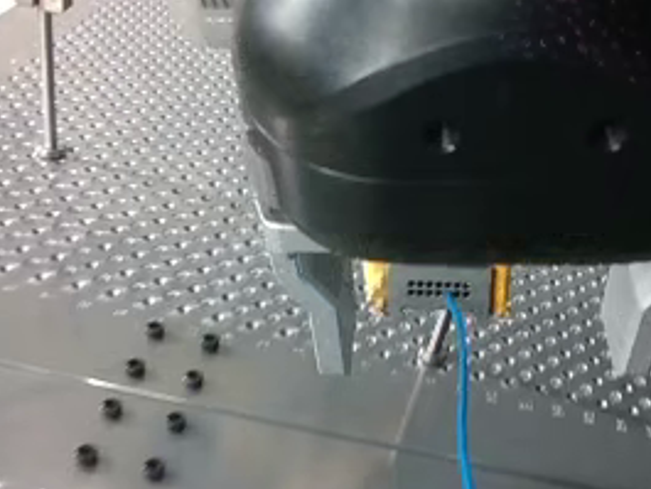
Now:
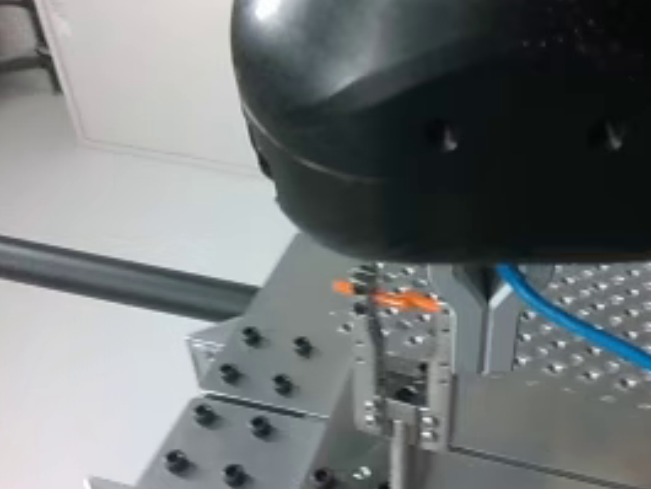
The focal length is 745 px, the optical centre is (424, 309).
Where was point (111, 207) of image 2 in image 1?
out of view
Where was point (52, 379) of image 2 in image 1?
out of view
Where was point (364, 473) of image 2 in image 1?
out of view
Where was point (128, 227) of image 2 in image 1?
out of view
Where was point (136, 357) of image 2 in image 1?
out of view
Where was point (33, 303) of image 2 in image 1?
out of view
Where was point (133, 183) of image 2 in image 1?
out of view
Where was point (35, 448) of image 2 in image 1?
out of view
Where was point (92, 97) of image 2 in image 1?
out of view
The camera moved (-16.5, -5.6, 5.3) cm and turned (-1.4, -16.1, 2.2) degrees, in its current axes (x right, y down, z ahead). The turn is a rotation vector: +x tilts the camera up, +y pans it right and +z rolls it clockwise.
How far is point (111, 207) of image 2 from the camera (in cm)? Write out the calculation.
In image 1: out of view, so can't triangulate
Depth by eye ~ 172.2 cm
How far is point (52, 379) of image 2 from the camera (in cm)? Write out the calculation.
In image 1: out of view, so can't triangulate
Depth by eye ~ 134.3 cm
